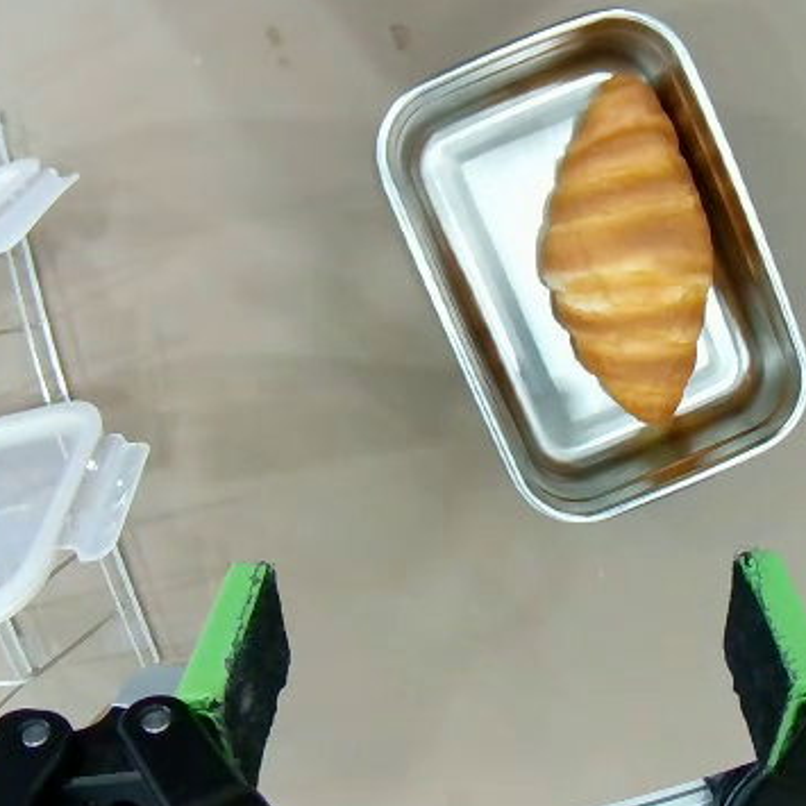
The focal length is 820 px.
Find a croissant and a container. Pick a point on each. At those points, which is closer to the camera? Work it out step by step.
Croissant: at (627, 266), depth ≈ 31.8 cm
Container: at (471, 146), depth ≈ 35.6 cm
Compare the depths: 31.8 < 35.6
Answer: croissant
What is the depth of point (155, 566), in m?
0.39
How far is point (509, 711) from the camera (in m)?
0.39
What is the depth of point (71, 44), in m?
0.35
